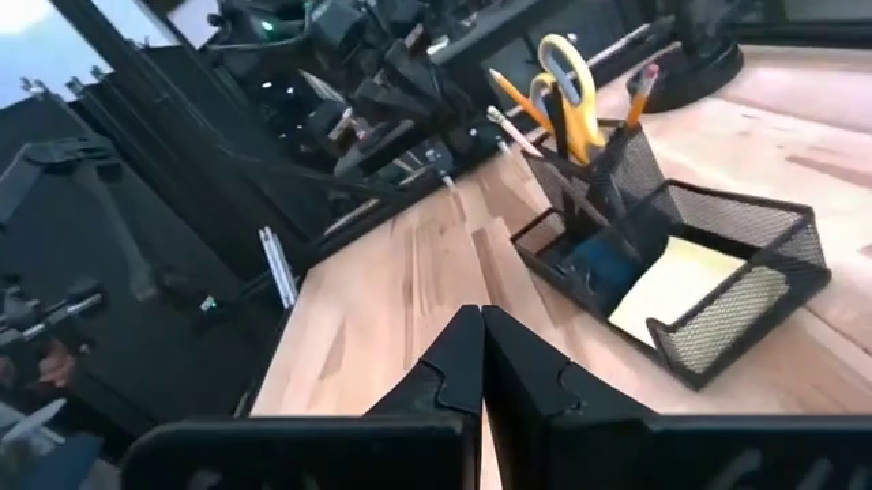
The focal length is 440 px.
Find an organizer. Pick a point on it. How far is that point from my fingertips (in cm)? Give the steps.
Where the fingertips would meet: pixel (485, 322), depth ≈ 10.9 cm
Organizer: pixel (758, 230), depth ≈ 26.4 cm
Ahead = object depth - fingertip depth = 26.4 - 10.9 = 15.5 cm
Right of the fingertips ≈ 18.0 cm
Down from the fingertips ≈ -2.8 cm
Distance = sqrt(ahead^2 + right^2 + down^2) = sqrt(15.5^2 + 18.0^2 + (-2.8)^2) = 23.9 cm
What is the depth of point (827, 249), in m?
0.263
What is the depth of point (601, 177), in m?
0.305
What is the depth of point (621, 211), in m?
0.317
